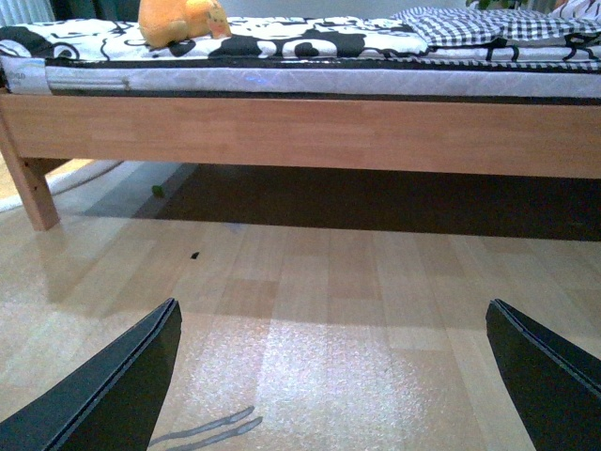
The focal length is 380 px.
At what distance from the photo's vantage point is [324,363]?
2.452 ft

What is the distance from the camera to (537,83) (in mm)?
852

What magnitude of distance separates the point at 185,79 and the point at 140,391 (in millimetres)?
954

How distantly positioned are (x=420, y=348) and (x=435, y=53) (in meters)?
0.67

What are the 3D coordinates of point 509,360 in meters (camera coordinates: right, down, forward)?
(0.052, 0.032, 0.092)

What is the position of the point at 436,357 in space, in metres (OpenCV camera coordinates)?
(0.275, 0.259, 0.755)

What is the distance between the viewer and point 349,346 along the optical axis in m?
0.79

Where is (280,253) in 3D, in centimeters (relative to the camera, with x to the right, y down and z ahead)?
(-5.8, 6.6, 106.7)

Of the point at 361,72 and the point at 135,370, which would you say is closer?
the point at 135,370

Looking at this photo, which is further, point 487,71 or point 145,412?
point 487,71

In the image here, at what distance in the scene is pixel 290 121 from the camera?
914 millimetres

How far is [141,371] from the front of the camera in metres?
0.08

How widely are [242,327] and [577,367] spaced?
0.80 metres

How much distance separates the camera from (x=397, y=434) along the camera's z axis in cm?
61.0

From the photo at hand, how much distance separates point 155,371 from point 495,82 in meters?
0.98

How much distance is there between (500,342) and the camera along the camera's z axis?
9.5cm

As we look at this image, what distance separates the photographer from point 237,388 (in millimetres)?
693

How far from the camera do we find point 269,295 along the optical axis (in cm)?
92.3

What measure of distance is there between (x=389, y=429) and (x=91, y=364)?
0.65 m

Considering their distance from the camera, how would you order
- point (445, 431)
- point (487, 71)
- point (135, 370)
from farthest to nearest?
point (487, 71), point (445, 431), point (135, 370)

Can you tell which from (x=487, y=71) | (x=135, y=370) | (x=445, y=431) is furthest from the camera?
(x=487, y=71)

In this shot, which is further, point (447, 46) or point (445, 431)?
point (447, 46)
